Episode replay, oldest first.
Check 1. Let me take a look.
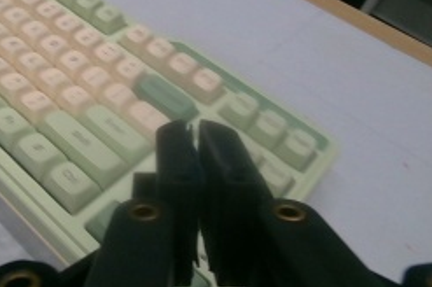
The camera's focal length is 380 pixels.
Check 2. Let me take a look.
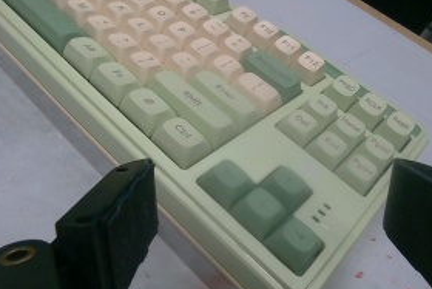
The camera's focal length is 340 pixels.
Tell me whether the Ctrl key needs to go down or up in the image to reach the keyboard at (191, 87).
up
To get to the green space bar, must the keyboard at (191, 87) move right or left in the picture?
left
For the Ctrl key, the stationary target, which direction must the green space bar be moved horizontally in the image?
right
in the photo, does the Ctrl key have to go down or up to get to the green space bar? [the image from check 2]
up
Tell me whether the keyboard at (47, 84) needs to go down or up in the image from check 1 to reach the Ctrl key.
down
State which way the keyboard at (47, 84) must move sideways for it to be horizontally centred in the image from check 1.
right
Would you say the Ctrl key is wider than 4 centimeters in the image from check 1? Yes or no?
no
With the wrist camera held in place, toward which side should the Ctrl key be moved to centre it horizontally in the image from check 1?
right
